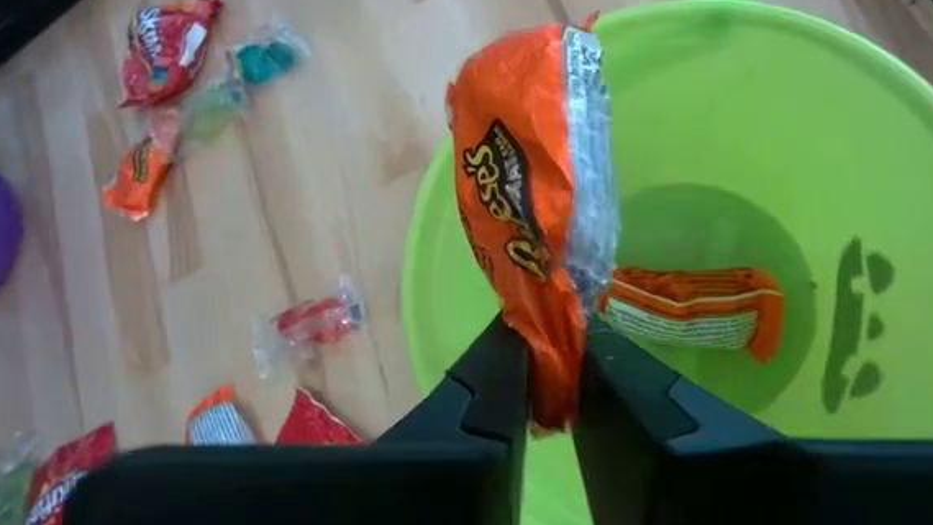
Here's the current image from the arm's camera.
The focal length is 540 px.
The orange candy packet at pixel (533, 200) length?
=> 2.6 inches.
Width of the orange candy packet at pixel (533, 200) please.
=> 1.0 inches.
